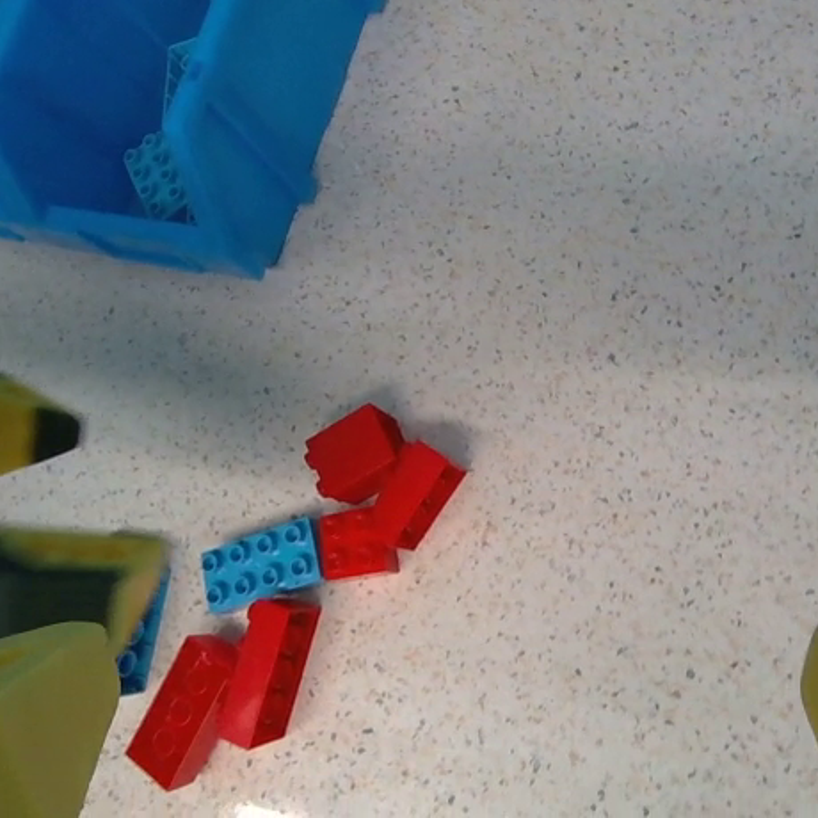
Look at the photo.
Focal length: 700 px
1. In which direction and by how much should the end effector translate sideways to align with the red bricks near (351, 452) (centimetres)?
Roughly 4.8 centimetres left for the red bricks near (351, 452).
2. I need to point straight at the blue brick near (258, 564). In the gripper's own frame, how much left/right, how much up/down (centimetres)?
The alignment correction needed for the blue brick near (258, 564) in gripper coordinates is 9.5 centimetres left and 15.3 centimetres down.
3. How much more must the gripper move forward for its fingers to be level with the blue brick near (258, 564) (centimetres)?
Close to 20.3 centimetres.
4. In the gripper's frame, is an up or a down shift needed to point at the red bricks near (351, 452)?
In the gripper frame, the vertical direction toward the red bricks near (351, 452) is down.
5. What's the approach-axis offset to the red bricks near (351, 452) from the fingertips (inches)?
I'd say 8.5 inches.
